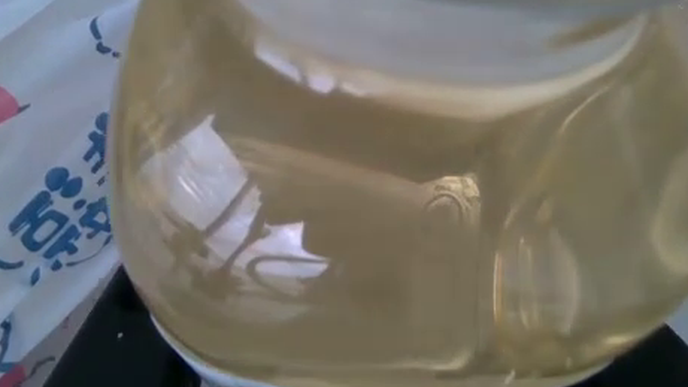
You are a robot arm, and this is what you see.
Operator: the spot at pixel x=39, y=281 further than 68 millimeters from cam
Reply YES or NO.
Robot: YES
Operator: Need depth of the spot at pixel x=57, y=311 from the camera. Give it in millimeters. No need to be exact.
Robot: 149 millimeters
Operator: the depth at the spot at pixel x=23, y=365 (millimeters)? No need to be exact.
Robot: 147 millimeters
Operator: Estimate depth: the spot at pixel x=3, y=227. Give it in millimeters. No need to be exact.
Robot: 144 millimeters
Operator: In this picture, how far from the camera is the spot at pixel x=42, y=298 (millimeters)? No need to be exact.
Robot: 147 millimeters
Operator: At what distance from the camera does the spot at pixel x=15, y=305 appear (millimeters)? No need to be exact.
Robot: 144 millimeters
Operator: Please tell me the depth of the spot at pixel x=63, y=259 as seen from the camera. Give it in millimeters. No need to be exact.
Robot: 149 millimeters
